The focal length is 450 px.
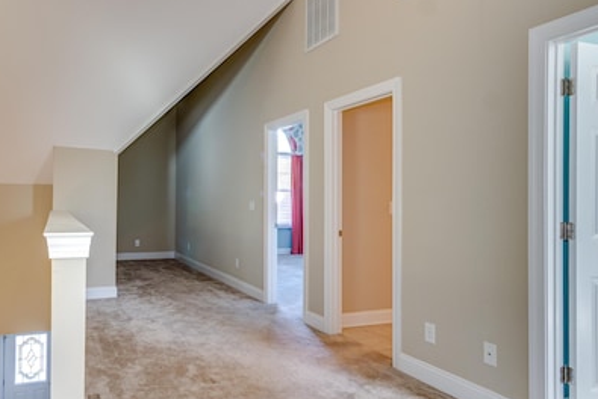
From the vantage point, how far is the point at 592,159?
8.21 feet

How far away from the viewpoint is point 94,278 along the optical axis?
5.15m

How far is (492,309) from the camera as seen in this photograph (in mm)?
2720

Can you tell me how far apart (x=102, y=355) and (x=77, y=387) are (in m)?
1.73

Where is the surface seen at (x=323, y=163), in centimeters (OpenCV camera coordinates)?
(20, -33, 417)

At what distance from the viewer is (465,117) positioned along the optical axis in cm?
286

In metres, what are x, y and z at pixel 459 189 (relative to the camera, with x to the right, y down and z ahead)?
(0.95, -0.06, 2.91)

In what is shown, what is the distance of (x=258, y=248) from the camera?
17.5ft

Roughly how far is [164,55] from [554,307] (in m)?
3.72

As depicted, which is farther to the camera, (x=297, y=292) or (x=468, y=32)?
(x=297, y=292)

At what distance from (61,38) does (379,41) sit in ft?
8.75

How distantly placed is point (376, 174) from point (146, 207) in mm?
5559

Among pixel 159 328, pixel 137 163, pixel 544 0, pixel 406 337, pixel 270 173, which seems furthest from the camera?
pixel 137 163

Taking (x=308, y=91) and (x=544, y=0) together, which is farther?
(x=308, y=91)

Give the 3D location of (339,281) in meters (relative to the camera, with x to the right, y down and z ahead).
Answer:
(0.34, 0.74, 4.16)

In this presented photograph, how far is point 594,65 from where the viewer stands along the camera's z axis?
8.20ft

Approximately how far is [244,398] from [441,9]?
2.70 metres

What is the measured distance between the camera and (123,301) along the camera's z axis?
5.06 m

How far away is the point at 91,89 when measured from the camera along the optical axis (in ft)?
14.0

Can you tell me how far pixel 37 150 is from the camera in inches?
185

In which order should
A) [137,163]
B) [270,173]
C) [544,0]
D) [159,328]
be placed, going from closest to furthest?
[544,0]
[159,328]
[270,173]
[137,163]

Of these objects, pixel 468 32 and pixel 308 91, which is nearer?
pixel 468 32

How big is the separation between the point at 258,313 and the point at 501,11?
3388 mm
